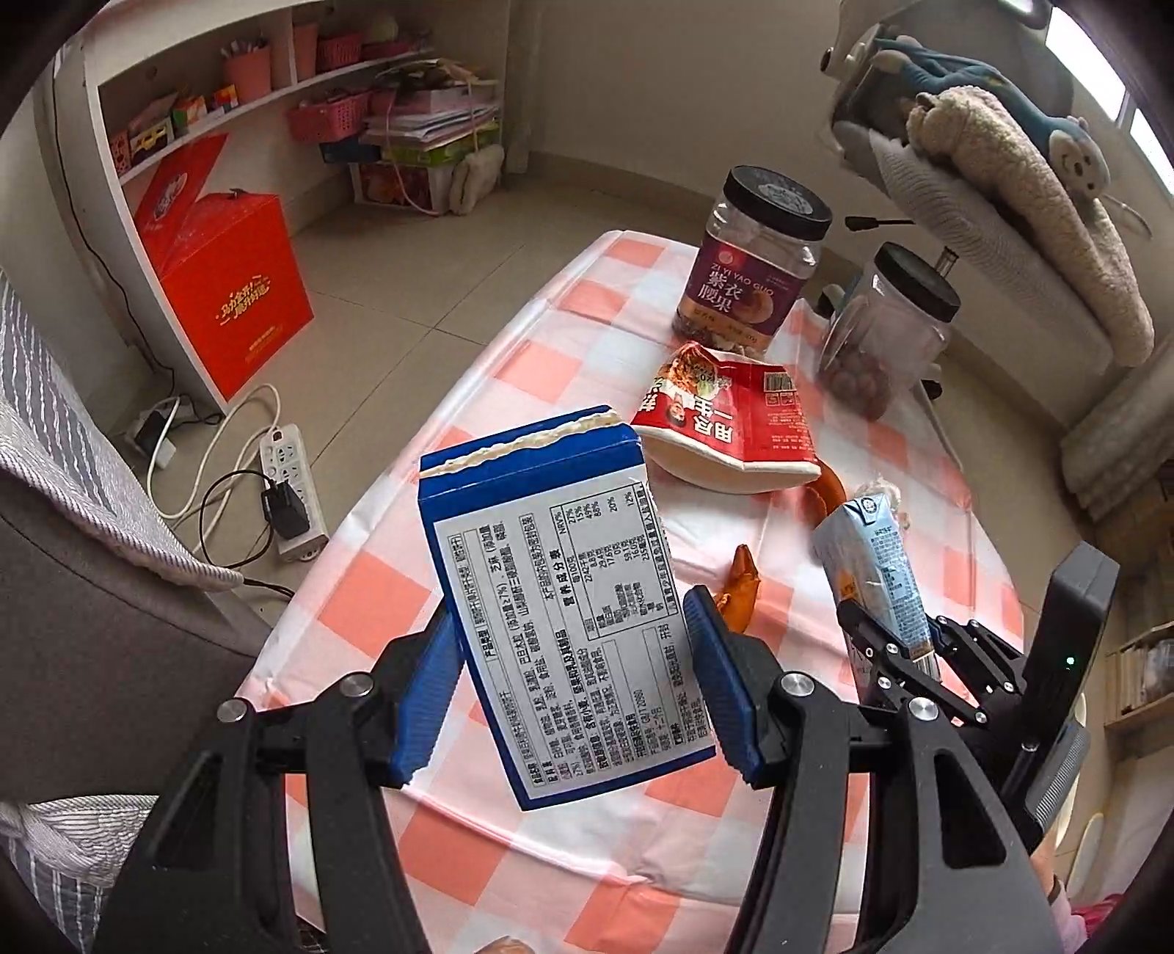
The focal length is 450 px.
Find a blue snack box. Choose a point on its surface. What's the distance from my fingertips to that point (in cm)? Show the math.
Where the fingertips would meet: pixel (576, 603), depth ≈ 13.1 cm
Blue snack box: pixel (558, 588), depth ≈ 10.7 cm
Forward = object depth - fingertip depth = 10.7 - 13.1 = -2.4 cm
Right of the fingertips ≈ -0.4 cm
Down from the fingertips ≈ -1.0 cm
Total distance = sqrt(forward^2 + right^2 + down^2) = sqrt((-2.4)^2 + (-0.4)^2 + (-1.0)^2) = 2.6 cm
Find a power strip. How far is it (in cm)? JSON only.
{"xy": [301, 484], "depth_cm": 54.4}
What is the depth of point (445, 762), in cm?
21.5
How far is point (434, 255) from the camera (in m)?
0.886
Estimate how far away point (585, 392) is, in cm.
36.1
